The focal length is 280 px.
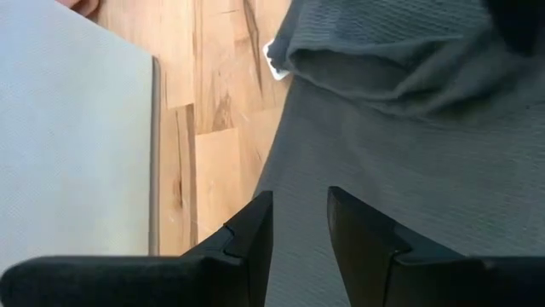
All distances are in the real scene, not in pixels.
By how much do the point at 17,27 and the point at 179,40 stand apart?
0.126 m

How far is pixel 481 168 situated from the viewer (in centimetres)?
15.9

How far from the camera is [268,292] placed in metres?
0.200

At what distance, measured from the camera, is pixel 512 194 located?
15.2 centimetres

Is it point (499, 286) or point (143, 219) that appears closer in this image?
point (499, 286)

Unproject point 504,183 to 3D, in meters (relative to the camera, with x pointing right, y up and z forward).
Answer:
(0.130, -0.016, 0.154)

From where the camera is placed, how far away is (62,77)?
0.631 feet

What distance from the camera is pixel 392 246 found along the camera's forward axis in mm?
63

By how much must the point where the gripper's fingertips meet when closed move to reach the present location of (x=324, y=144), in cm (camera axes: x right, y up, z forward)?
(2.6, 2.7, 9.2)

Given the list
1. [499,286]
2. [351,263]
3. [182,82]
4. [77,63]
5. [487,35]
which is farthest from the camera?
[182,82]

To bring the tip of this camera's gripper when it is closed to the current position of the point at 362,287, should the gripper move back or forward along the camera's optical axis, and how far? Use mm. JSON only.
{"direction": "back", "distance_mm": 35}

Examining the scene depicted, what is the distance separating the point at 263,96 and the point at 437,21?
0.129 m

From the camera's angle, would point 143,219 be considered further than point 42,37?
Yes

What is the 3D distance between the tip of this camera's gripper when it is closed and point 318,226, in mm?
95

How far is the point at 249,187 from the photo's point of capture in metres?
0.223

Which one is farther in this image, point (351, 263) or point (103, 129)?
point (103, 129)

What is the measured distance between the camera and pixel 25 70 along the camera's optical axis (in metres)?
0.172

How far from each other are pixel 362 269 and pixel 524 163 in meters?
0.141

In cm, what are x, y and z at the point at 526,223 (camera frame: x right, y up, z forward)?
(13.6, -3.6, 14.7)

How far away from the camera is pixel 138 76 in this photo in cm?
25.6

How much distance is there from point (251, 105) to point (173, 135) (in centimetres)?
8.4

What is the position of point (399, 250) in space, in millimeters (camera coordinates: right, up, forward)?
(28, -21, 61)

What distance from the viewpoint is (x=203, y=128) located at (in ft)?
0.808

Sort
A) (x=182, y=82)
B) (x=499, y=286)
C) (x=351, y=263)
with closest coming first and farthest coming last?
(x=499, y=286)
(x=351, y=263)
(x=182, y=82)

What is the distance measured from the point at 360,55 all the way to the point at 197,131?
149 millimetres

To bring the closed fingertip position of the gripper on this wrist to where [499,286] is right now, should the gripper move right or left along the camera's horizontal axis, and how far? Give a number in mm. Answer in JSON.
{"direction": "right", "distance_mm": 19}

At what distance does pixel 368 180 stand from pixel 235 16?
18.5cm
